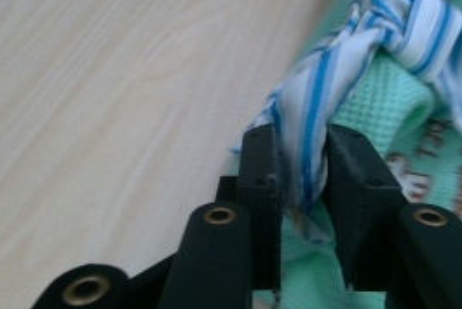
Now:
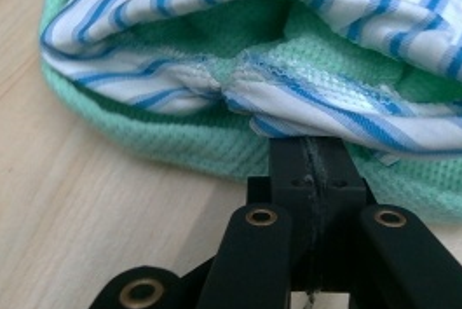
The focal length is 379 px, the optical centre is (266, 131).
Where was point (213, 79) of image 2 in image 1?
moved
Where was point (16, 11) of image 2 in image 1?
[91, 93]
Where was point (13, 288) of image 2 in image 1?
hidden
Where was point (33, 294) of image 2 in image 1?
hidden
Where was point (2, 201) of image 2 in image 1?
[85, 226]
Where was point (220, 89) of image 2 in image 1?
moved
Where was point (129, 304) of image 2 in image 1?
on the gripper
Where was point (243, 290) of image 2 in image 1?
on the gripper
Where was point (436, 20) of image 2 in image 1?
moved
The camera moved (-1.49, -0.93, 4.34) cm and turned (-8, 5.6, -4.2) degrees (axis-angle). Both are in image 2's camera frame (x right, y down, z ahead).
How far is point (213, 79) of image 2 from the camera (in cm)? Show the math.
In image 1: it moved, so can't triangulate
Estimated depth ≈ 9.1 cm
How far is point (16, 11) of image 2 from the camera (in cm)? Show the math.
In image 1: (91, 93)
Lens distortion: small
Corrected for the turn = (91, 93) rotated by (8, -5.6, 4.2) degrees = (44, 20)
Parallax in x = 44 - 16 = 28 px
Pixels from centre = 44 - 266 = -222 px
Depth = (focal length × move right - pixels from centre × move ahead) / parallax = (379 × (-1.49) - (-222) × 4.34) / 28 = (-564.71 - (-963.48)) / 28 = 398.77 / 28 = 14.2 cm
